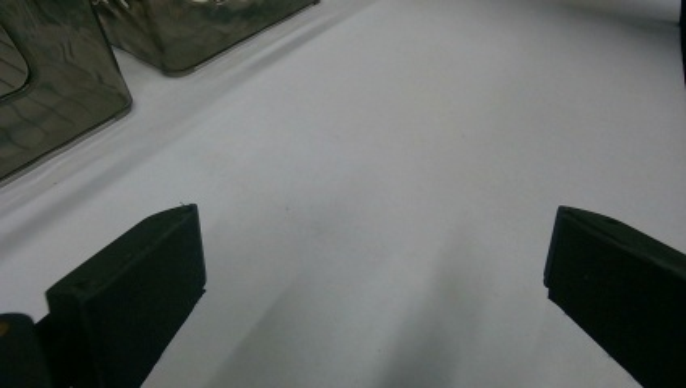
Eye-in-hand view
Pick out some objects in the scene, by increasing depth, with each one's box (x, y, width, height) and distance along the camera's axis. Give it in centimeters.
transparent gray plastic bin: [0, 0, 131, 179]; 14.1 cm
transparent gray plastic bin: [92, 0, 227, 76]; 18.3 cm

